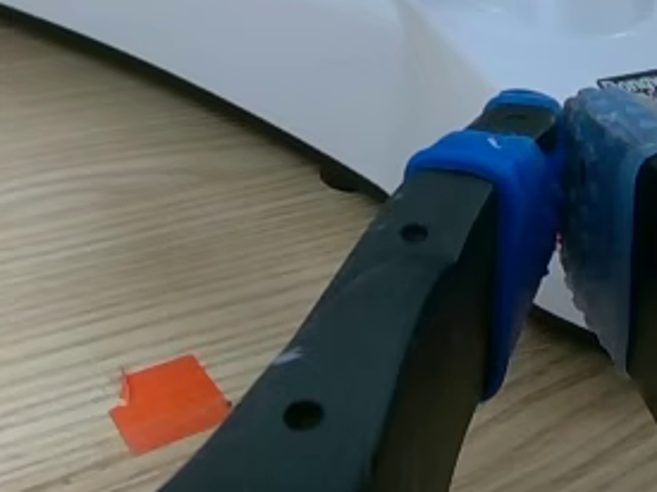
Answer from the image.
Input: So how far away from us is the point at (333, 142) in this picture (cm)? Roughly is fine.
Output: ~23 centimetres
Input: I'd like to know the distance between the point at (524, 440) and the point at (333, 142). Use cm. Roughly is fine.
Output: ~9 centimetres
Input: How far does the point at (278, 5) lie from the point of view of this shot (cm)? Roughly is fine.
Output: ~23 centimetres
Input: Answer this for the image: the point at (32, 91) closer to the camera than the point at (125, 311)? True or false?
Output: false
